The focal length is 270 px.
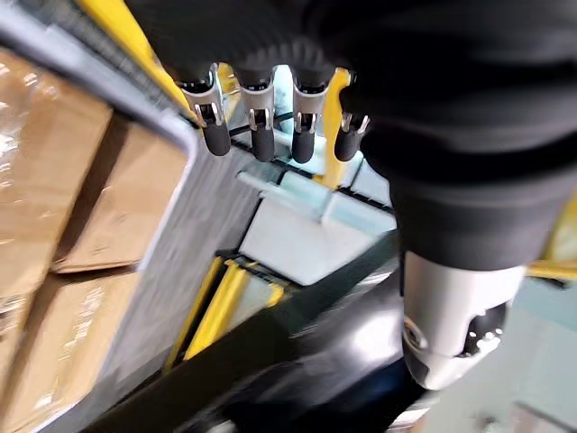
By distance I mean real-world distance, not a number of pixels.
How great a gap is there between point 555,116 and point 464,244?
2.9cm

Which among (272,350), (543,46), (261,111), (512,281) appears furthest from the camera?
(261,111)

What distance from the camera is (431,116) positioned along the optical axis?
5.4 centimetres

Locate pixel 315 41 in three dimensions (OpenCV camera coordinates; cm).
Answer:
(0.4, -4.3, 6.4)

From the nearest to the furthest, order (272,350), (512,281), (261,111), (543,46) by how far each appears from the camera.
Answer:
(543,46) → (512,281) → (272,350) → (261,111)

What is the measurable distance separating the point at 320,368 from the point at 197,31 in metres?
0.15

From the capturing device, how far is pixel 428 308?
0.238 ft

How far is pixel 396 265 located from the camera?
139 mm

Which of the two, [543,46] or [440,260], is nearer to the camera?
[543,46]

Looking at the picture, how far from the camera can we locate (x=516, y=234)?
58mm

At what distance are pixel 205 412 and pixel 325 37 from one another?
0.15 meters

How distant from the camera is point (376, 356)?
155 millimetres

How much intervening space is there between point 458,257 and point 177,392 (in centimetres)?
13.7

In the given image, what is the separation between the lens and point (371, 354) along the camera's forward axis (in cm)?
15.3

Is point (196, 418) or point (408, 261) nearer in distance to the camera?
point (408, 261)

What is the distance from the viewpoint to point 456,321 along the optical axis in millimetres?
70

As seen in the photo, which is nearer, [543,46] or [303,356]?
[543,46]

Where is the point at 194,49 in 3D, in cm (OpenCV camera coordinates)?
(-2.9, -5.0, 7.7)

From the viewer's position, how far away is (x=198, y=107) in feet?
0.43

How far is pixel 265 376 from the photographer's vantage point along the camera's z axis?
98 millimetres

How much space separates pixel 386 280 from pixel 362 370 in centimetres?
5.6

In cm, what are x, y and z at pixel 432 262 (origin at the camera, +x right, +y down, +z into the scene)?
(3.5, 1.0, 7.0)
